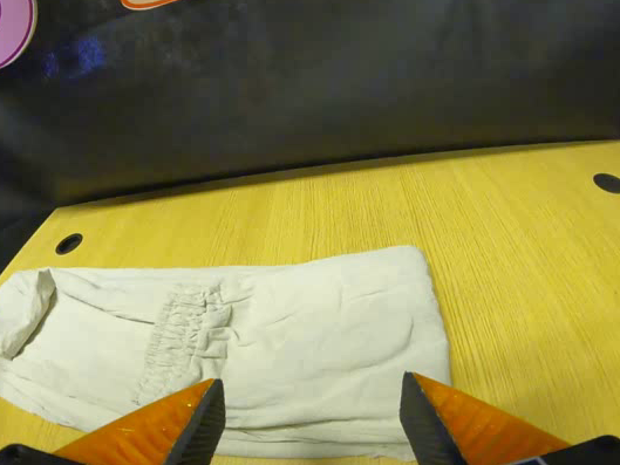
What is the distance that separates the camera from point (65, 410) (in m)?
0.295

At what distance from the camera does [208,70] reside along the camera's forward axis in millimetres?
439

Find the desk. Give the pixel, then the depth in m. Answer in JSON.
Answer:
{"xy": [585, 301], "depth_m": 0.296}

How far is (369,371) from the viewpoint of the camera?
0.858ft

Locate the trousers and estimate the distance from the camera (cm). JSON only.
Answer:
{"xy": [244, 348], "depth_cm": 30.8}

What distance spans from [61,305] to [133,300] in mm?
131

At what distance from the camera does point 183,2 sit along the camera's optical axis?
0.362 m

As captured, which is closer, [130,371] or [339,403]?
[339,403]

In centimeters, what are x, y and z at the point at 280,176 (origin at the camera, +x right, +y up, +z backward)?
(-4.8, 10.4, -60.7)

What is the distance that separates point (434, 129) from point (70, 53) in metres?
0.535

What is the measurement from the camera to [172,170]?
0.565 meters

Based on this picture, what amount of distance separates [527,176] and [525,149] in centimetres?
9.8

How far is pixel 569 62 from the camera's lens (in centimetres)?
41.5

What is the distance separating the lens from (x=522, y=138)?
1.705ft

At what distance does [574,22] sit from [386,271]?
0.511 m

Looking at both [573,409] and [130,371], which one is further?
[130,371]

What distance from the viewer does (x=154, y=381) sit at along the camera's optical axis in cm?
27.4

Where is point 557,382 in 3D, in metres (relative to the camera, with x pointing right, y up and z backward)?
(0.207, -0.142, -0.241)
